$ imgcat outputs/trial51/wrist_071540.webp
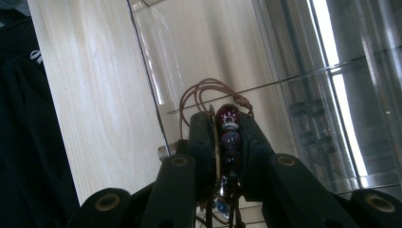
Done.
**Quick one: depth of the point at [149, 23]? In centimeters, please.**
19.8 centimeters

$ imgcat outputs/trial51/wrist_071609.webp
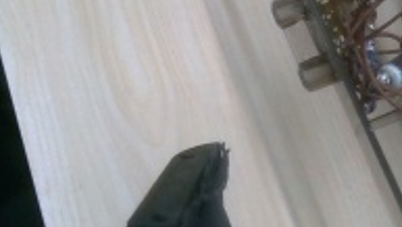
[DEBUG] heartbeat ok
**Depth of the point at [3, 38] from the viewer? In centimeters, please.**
26.0 centimeters

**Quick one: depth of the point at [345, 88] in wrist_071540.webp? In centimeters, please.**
18.1 centimeters

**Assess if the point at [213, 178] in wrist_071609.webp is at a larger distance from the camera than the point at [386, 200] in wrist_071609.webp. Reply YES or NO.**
NO

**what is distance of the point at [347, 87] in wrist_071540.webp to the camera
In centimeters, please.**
18.1 centimeters

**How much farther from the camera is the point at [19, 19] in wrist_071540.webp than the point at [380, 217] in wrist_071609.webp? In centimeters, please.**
17.2 centimeters

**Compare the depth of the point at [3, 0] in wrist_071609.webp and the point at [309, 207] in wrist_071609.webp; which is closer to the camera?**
The point at [309, 207] in wrist_071609.webp

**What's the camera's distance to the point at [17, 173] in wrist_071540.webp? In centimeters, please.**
28.3 centimeters

